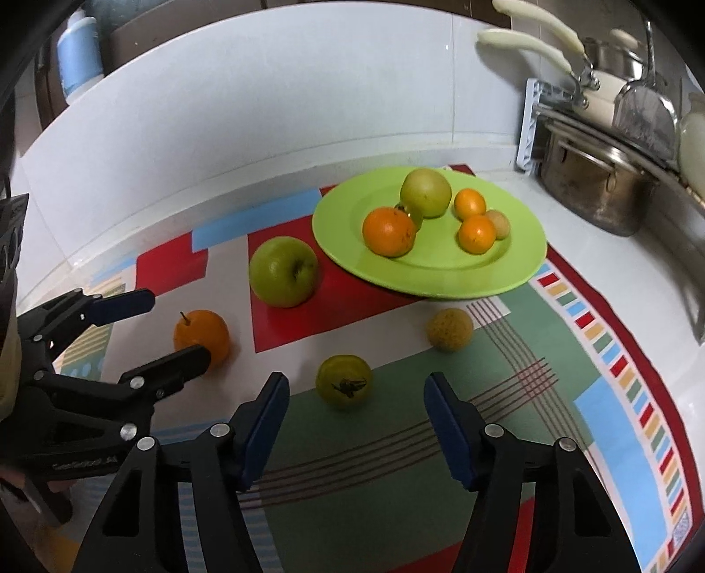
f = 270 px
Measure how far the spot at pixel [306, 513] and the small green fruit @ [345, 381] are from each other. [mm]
About 73 mm apart.

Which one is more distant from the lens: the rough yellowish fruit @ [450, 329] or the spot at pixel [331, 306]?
The spot at pixel [331, 306].

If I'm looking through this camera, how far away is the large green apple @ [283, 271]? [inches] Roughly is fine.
I'd estimate 7 in.

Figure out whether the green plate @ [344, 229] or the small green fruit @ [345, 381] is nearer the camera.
The small green fruit, it seems.

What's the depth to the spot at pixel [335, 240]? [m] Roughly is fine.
0.22 m.

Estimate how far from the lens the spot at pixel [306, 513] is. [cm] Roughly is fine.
Depth: 10 cm.

